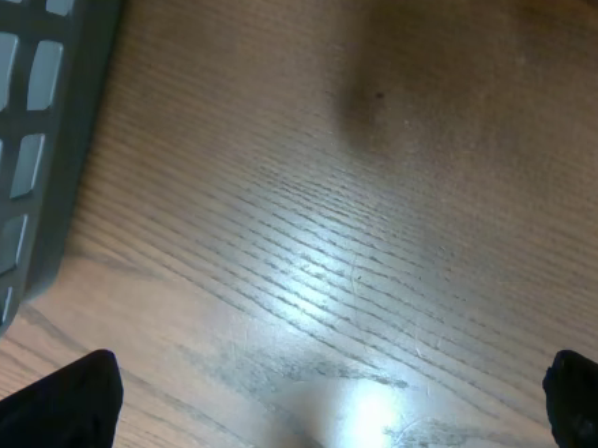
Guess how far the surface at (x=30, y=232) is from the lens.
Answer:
approximately 0.201 m
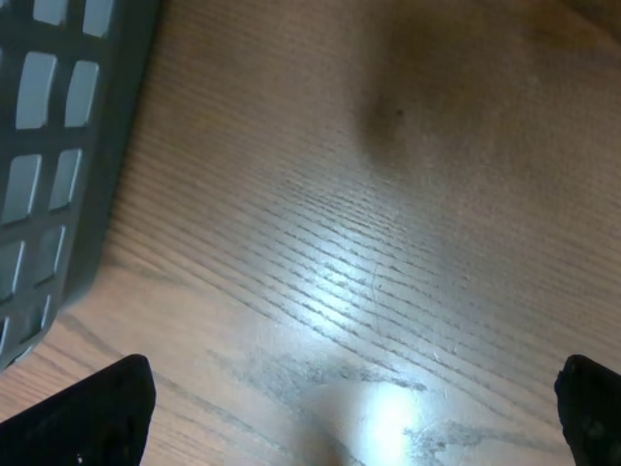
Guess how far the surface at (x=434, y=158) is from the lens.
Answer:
approximately 0.193 m
